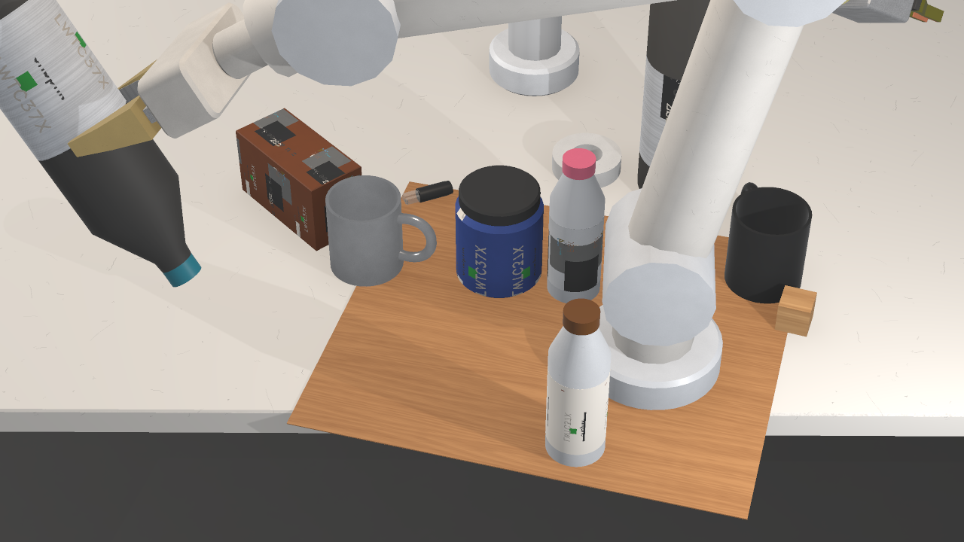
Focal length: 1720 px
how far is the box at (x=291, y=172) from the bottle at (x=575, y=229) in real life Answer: 0.9 feet
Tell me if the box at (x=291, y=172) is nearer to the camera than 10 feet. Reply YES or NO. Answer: YES
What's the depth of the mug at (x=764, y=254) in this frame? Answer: 5.2 feet
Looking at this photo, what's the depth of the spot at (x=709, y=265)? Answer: 4.7 feet
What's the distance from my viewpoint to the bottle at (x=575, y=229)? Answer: 5.1 feet
